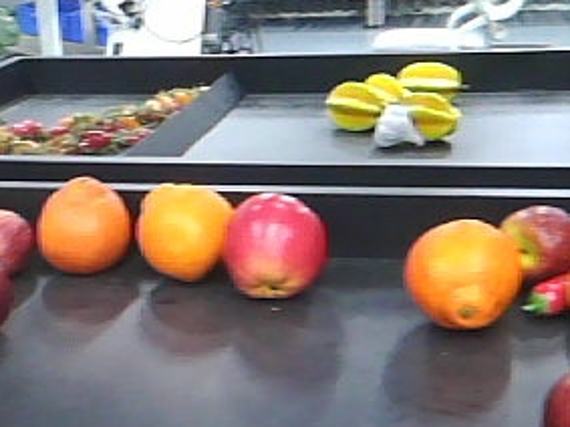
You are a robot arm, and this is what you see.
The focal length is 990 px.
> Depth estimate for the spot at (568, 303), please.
It's 0.85 meters away.
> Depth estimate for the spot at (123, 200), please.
It's 1.06 meters away.
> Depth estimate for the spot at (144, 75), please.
It's 1.91 meters away.
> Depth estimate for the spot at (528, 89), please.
It's 1.78 meters away.
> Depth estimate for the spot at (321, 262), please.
It's 0.92 meters away.
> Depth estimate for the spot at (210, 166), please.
It's 1.14 meters away.
